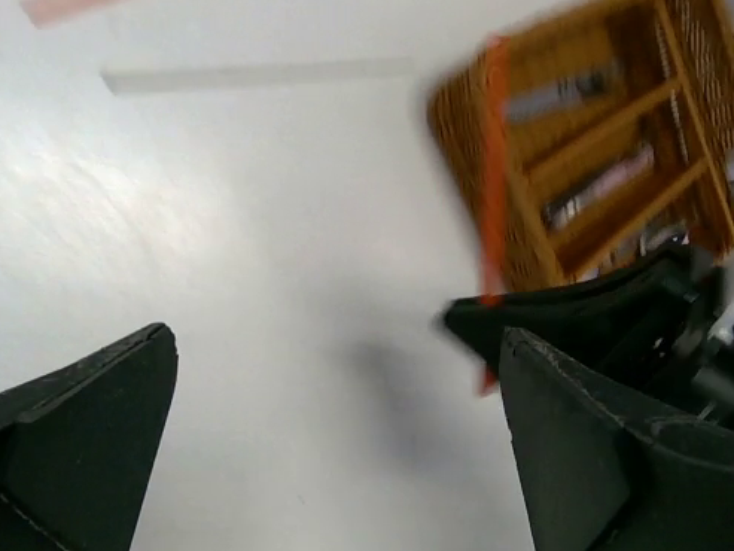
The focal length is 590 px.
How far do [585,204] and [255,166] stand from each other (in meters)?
0.318

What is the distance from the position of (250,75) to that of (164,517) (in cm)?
27.8

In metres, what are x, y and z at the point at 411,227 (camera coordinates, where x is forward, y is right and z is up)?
(0.446, 0.034, 0.037)

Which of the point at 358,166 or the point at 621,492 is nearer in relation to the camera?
the point at 621,492

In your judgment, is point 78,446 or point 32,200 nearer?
point 78,446

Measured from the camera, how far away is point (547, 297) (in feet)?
0.920

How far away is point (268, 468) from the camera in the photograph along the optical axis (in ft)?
1.222

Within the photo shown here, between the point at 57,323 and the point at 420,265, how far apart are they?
0.252 meters

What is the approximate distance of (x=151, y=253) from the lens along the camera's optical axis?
0.340 m

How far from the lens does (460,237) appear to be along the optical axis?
47.3 centimetres

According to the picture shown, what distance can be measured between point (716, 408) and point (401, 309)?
0.234 m

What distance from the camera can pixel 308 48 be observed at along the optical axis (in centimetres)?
40.4

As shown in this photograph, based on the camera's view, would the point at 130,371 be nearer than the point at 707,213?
Yes

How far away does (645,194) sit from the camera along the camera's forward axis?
1.858ft

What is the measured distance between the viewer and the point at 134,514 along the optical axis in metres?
0.122

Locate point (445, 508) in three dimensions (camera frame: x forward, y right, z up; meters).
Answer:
(0.449, 0.061, -0.179)

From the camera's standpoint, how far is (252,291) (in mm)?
372

